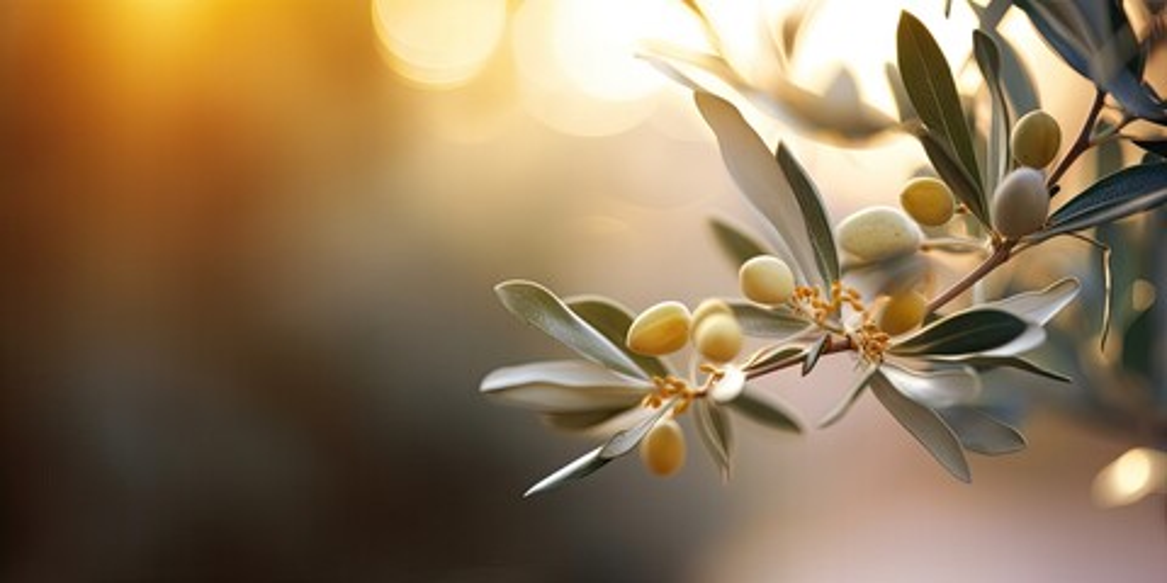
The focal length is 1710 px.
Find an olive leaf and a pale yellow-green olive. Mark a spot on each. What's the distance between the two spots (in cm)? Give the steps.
Olive leaf: pixel (937, 100), depth ≈ 41.3 cm
Pale yellow-green olive: pixel (878, 234), depth ≈ 41.9 cm
Difference across the image ≈ 3.5 cm
Depth difference = 41.9 - 41.3 = 0.6 cm
Straight-line distance = √(difference across the image² + depth difference²) = √(3.5² + 0.6²) = 3.6 cm
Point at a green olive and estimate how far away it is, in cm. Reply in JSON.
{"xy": [1019, 202], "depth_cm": 38.4}
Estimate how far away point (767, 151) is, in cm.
43.2
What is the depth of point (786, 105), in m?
0.52
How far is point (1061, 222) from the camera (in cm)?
40.7
